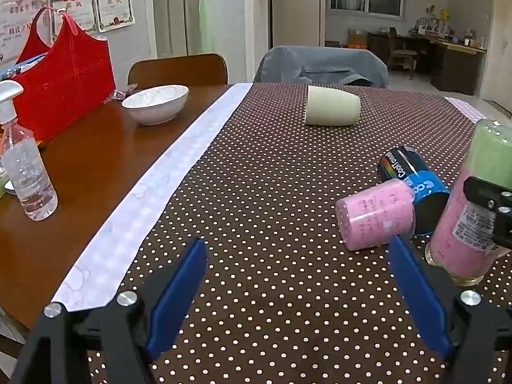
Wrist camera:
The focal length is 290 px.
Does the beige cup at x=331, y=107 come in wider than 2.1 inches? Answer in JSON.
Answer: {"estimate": true}
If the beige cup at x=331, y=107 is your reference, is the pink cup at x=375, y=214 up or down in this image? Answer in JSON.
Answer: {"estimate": "down"}
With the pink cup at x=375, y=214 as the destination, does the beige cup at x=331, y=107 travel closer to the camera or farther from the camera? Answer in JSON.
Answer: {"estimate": "closer"}
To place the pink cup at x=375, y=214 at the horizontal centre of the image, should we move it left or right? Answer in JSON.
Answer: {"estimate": "left"}
